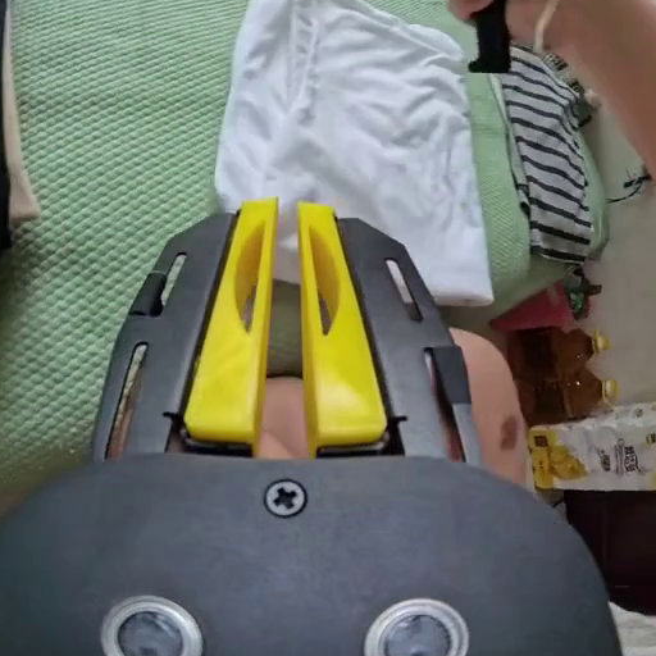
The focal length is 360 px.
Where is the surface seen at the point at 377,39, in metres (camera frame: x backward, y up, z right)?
(-0.435, 0.439, 0.089)

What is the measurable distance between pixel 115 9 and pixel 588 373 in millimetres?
1906

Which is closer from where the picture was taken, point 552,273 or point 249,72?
point 249,72

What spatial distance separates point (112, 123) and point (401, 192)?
13.14 inches

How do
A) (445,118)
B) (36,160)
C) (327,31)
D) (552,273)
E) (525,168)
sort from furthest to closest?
(552,273) > (525,168) > (445,118) > (327,31) > (36,160)

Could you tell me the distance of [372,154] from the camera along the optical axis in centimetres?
40.1

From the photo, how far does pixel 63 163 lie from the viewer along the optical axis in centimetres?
22.1

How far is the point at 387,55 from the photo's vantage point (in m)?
0.44

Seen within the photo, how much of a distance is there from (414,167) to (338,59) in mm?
183

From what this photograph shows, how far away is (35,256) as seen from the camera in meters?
0.22

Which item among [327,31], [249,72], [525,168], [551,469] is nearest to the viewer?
[249,72]

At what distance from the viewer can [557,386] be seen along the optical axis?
1.49 metres

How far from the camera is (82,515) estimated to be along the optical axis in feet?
0.16

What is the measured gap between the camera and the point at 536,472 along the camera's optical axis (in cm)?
165.6

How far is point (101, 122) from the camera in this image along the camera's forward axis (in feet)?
0.78

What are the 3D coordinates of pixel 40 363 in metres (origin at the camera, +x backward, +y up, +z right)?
(-0.224, -0.042, -0.215)

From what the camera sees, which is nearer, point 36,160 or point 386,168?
point 36,160

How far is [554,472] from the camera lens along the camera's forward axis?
5.170 ft

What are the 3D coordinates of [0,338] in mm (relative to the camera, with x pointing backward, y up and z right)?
(-205, -27, -243)

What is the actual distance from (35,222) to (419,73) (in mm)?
569

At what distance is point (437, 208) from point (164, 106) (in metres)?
0.35

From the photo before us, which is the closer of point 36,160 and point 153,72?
point 36,160

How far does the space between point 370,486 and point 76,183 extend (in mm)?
301
